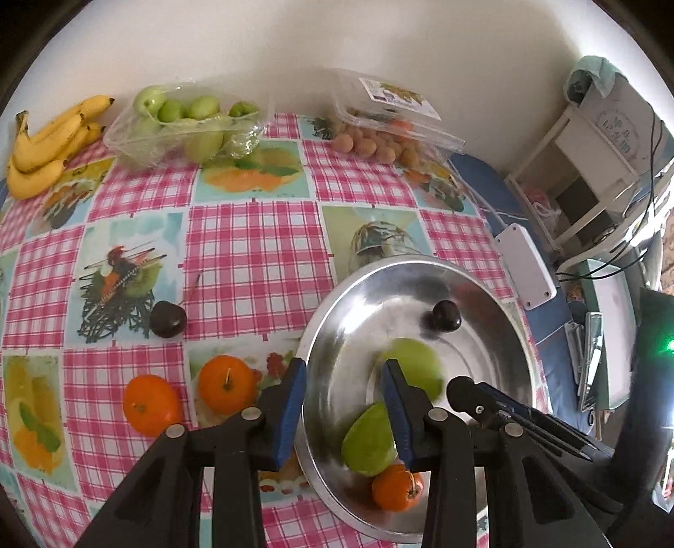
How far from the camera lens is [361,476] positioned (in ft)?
0.51

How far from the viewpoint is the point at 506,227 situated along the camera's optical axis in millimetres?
308

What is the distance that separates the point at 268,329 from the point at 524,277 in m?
0.33

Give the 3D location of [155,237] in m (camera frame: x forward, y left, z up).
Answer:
(0.181, 0.164, 0.052)

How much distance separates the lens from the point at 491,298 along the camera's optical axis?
22.9 centimetres

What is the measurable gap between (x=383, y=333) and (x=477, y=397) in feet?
0.31

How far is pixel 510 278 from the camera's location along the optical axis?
308 mm

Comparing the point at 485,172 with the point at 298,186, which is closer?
the point at 298,186

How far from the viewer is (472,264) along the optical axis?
0.29m

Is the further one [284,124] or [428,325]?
[284,124]

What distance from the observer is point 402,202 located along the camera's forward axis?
0.942 feet

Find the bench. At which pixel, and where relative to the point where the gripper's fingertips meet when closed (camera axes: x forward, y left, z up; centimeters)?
(544, 179), offset (36.1, -55.6, 35.6)

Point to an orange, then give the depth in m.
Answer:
(395, 484), 0.136 m

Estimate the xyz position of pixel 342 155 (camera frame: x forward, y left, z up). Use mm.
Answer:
(301, -1, 183)

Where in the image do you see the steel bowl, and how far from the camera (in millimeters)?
(497,320), 231 millimeters

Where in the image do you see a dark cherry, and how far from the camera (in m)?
(167,318), 0.146 m

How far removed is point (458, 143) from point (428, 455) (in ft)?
1.15

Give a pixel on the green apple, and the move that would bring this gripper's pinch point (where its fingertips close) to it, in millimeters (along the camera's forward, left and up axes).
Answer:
(415, 369), offset (35, -50, -14)

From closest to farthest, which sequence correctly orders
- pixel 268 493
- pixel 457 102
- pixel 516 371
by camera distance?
pixel 268 493, pixel 516 371, pixel 457 102

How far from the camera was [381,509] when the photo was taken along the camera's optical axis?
13.7 centimetres

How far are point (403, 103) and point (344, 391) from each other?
0.33 metres

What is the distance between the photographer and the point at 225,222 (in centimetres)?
20.8
